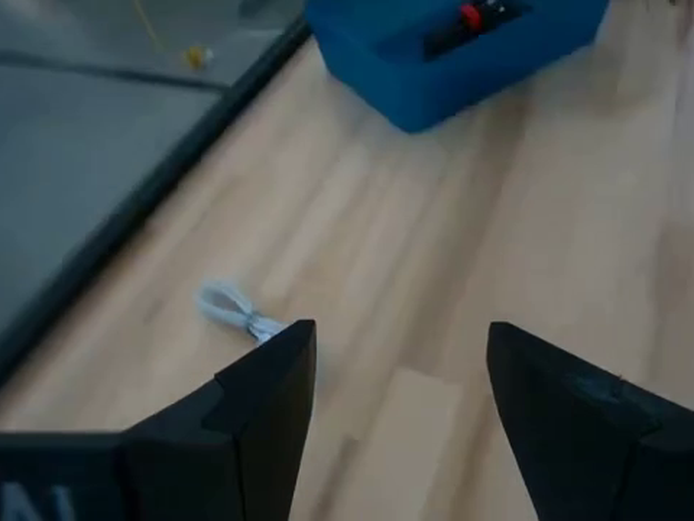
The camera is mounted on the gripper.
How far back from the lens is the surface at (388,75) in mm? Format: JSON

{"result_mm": 386}

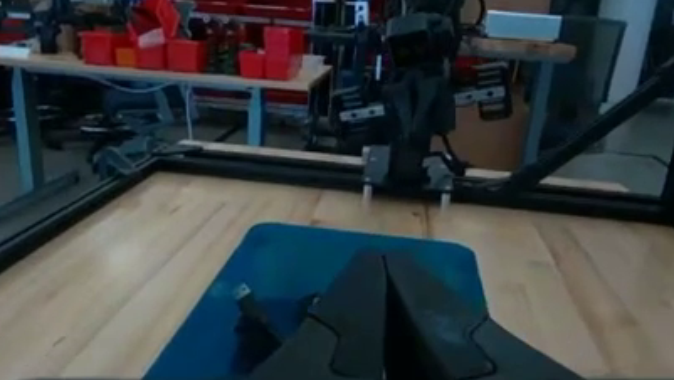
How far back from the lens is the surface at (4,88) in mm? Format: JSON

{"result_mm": 4780}

